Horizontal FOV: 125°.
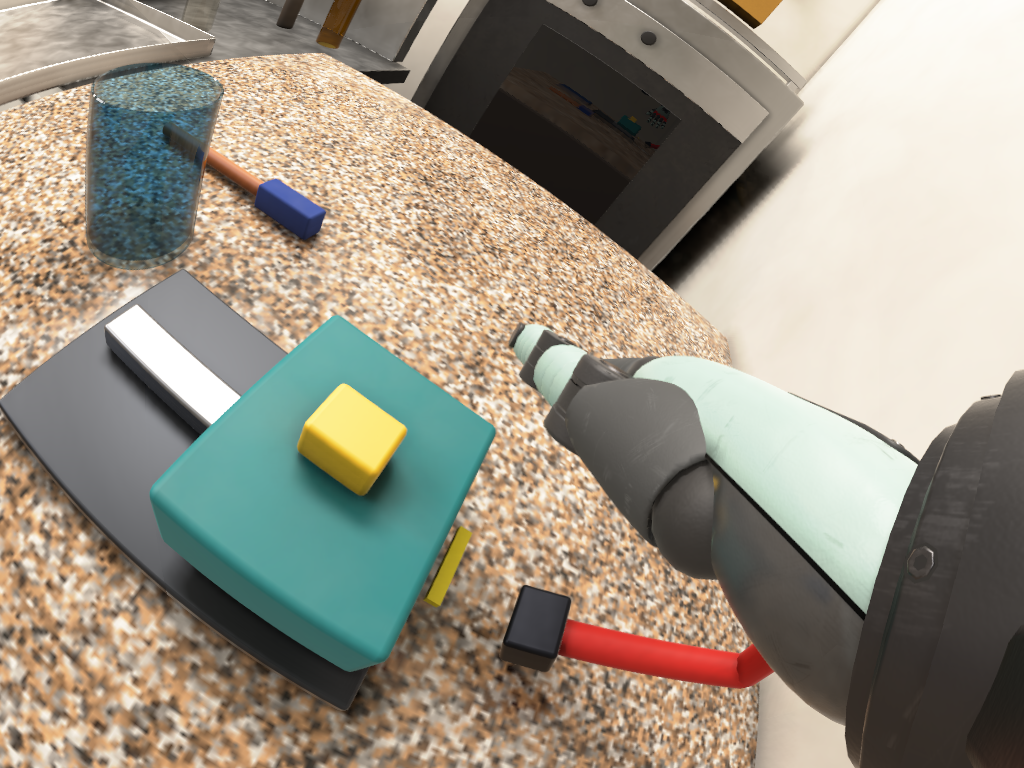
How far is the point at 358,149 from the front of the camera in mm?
549

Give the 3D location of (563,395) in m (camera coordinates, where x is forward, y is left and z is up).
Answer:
(0.114, -0.013, -0.003)

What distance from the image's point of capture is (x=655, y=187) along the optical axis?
3.812 ft

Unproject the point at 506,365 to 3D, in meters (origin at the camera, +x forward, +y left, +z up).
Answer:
(0.436, 0.005, 0.017)

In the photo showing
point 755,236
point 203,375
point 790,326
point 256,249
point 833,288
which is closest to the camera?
point 203,375

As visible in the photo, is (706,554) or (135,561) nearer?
(706,554)

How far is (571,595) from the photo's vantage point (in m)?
0.314

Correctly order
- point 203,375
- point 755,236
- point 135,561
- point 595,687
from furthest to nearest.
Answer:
point 755,236, point 595,687, point 203,375, point 135,561

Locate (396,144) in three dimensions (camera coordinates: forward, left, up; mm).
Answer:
(617, 171, 355)

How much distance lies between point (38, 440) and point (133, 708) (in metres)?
0.146

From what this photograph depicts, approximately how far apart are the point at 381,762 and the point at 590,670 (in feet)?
0.518

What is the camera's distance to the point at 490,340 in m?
0.446

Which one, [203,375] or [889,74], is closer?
[203,375]

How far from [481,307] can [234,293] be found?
243 mm

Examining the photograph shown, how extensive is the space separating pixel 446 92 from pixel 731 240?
2.996ft

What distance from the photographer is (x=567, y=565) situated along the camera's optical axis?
1.081 feet

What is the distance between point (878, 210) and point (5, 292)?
1.095 meters

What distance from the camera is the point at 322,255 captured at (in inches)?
15.34

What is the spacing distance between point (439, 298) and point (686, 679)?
37.8cm

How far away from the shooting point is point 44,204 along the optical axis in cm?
23.3

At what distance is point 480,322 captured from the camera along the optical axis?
0.455m

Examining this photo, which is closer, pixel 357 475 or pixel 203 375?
pixel 357 475

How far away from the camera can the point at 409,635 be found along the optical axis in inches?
9.33
